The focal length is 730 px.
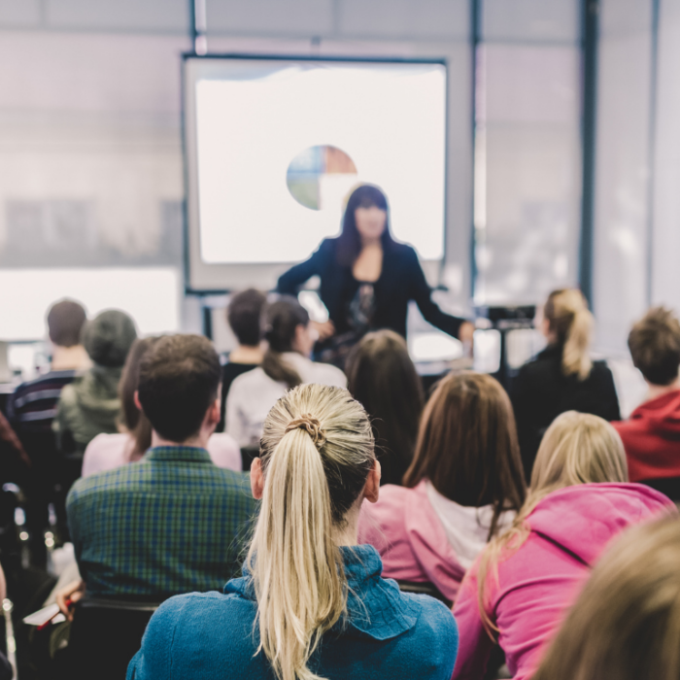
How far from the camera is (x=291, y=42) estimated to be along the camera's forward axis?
544 centimetres

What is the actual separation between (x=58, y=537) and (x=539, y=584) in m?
2.31

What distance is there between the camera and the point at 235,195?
5.00 metres

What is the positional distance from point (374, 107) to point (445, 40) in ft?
3.33

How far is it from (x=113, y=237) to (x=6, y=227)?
73 centimetres

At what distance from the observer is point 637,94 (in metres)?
5.30

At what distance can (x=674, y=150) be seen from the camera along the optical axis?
493 cm

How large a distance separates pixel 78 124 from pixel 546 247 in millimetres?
3711

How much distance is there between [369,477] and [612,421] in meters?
1.80

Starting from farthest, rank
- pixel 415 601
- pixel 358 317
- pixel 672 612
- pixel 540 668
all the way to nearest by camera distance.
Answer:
pixel 358 317
pixel 415 601
pixel 540 668
pixel 672 612

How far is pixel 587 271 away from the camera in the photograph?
598 centimetres

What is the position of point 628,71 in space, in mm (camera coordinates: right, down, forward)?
(2129, -1986, 5375)

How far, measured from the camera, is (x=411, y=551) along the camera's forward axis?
1.59 meters

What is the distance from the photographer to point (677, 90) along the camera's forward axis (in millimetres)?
4871

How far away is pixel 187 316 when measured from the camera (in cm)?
553

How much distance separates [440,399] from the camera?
5.50 ft

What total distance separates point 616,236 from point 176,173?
339 centimetres

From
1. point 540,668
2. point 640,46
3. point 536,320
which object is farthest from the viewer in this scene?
point 640,46

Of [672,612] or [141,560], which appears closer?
[672,612]

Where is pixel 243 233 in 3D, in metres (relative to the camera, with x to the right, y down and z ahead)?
(-0.67, -0.74, 5.05)

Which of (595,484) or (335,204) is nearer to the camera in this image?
(595,484)

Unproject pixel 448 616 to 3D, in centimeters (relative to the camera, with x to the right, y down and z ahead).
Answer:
(14, 36, 95)
